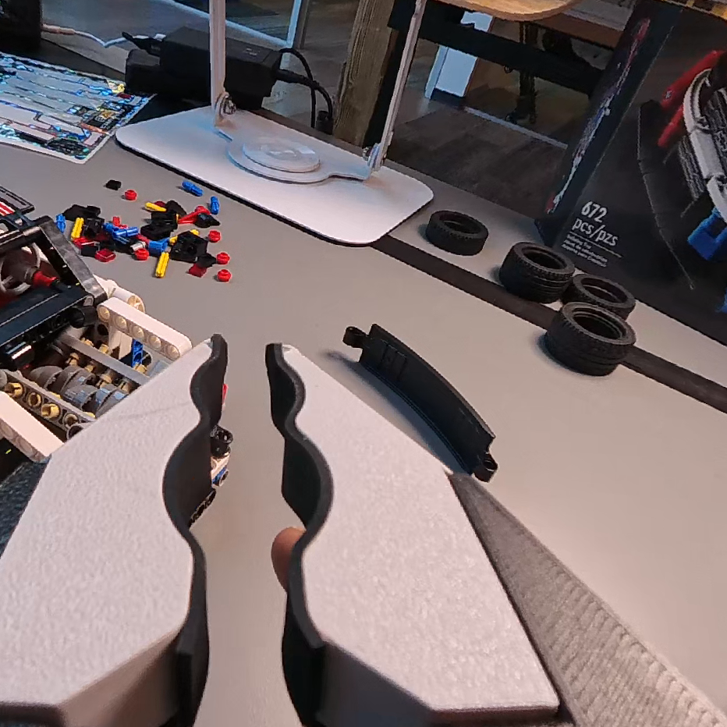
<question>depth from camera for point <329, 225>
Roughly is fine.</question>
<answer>~44 centimeters</answer>
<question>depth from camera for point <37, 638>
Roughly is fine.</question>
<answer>~6 centimeters</answer>
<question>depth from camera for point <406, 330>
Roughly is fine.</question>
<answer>~37 centimeters</answer>
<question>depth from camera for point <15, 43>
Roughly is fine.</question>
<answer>~60 centimeters</answer>
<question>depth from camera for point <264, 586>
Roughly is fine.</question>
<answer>~21 centimeters</answer>
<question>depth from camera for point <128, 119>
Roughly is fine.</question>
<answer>~51 centimeters</answer>
